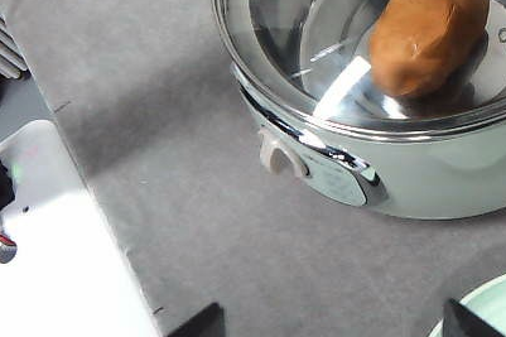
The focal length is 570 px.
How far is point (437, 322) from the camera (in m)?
0.367
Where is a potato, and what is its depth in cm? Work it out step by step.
Pixel: (430, 24)
Edges: (388, 4), (467, 56)
Size in pixels = √((467 - 388)² + (56 - 4)²) = 95 px
Physical size ≈ 5.9 cm
Depth = focal length × physical size / size in pixels = 570 × 5.9 / 95 = 35.4 cm
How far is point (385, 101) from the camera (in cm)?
37.0
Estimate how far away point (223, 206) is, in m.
0.437
